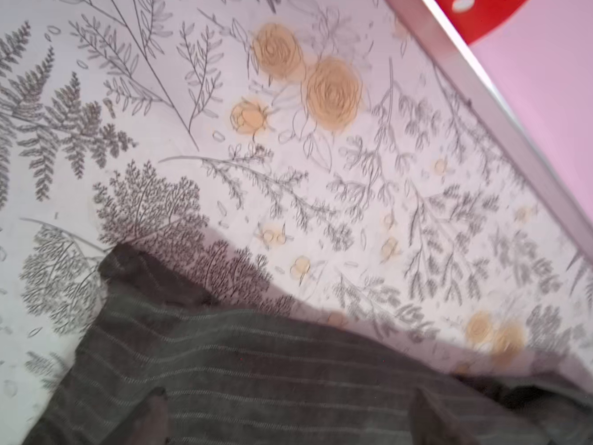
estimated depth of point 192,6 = 16 centimetres
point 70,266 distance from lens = 16 centimetres
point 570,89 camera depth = 19 centimetres
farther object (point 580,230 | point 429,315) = point 580,230
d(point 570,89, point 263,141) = 20 centimetres
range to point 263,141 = 18 centimetres
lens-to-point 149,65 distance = 15 centimetres
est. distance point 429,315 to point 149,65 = 24 centimetres
